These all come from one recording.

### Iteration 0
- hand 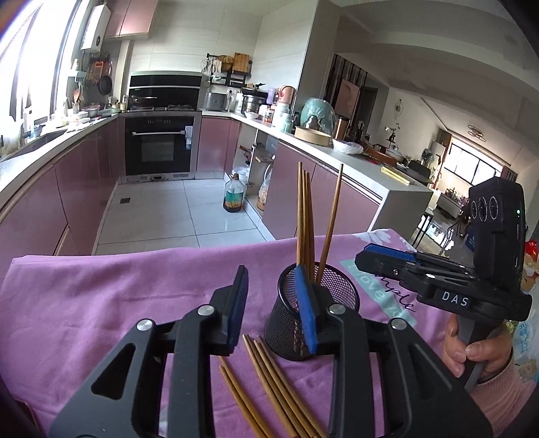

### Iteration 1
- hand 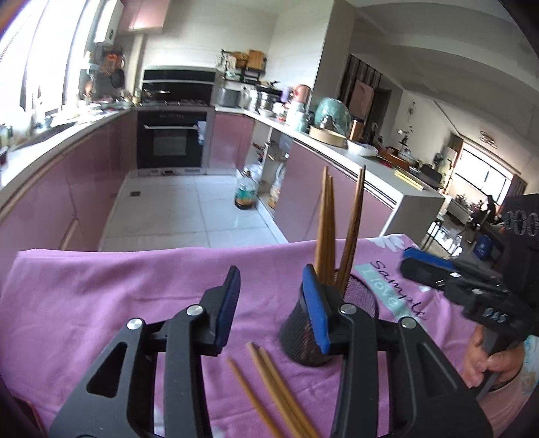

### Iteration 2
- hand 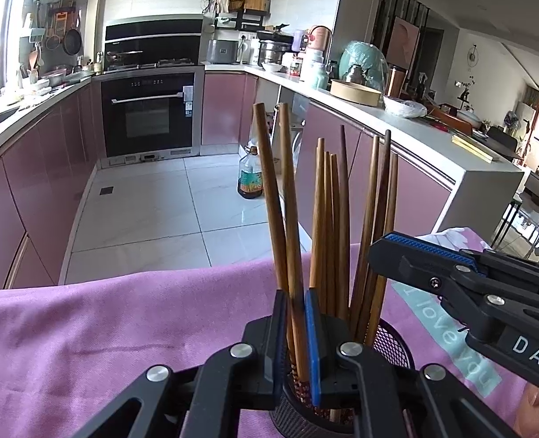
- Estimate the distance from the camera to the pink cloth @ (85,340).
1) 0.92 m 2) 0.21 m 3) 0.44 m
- 2)
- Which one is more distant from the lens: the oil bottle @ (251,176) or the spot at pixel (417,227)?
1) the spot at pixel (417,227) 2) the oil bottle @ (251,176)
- 2)
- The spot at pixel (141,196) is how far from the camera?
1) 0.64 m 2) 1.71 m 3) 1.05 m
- 2)
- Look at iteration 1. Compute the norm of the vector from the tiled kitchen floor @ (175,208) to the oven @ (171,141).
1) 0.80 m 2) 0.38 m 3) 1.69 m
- 1)
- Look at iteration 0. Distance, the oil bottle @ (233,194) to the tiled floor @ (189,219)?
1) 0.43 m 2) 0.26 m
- 1)
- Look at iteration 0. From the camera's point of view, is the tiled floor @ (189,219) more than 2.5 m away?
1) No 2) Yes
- 1)
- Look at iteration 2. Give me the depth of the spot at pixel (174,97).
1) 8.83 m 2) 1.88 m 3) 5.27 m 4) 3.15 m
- 2)
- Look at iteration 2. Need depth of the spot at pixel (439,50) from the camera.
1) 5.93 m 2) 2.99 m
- 2)
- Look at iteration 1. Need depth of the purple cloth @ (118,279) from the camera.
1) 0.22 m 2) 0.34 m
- 1)
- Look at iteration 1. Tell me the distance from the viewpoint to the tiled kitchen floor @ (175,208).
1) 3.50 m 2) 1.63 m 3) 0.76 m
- 2)
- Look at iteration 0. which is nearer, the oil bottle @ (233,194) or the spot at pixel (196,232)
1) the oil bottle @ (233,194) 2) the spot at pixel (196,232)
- 2)
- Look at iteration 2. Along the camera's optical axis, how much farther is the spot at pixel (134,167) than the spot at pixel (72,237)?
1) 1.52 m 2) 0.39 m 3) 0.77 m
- 3)
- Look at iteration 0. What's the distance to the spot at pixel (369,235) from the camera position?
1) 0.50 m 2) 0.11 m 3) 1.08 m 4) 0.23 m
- 1)
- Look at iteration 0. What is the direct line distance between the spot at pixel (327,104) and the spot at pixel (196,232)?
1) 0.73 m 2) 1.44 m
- 2)
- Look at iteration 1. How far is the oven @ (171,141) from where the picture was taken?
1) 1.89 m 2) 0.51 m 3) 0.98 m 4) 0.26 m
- 1)
